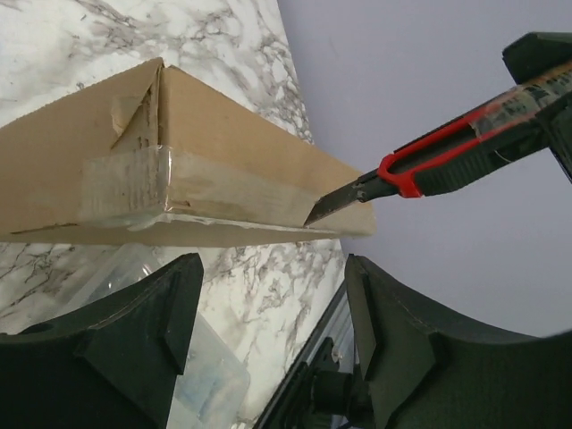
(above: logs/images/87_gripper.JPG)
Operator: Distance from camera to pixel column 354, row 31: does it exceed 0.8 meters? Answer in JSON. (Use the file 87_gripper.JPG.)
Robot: {"result": false}
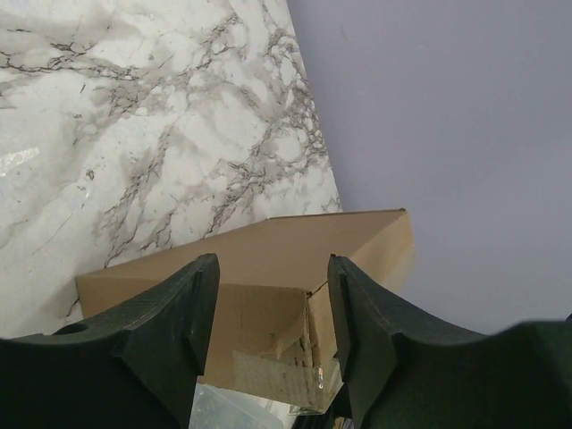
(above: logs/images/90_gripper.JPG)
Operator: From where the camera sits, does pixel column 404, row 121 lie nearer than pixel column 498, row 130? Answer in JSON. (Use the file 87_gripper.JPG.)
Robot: {"result": false}
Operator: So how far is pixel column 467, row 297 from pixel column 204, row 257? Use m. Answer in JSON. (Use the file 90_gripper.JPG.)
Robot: {"result_m": 0.752}
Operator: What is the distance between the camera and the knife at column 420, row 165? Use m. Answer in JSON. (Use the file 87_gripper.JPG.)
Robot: {"result_m": 0.156}
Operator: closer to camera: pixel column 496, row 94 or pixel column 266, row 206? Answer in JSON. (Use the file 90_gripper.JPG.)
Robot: {"result": "pixel column 266, row 206"}
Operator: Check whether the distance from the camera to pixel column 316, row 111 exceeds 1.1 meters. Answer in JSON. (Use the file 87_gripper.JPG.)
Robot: {"result": false}
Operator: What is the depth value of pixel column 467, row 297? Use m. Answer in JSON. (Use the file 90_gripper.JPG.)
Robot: {"result_m": 0.744}
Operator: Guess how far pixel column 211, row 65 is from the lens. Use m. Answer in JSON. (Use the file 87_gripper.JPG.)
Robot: {"result_m": 0.454}
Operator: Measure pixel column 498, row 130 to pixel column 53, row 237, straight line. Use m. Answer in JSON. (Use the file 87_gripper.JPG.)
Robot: {"result_m": 0.238}
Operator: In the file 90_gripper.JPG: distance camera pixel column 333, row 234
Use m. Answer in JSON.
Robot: {"result_m": 0.283}
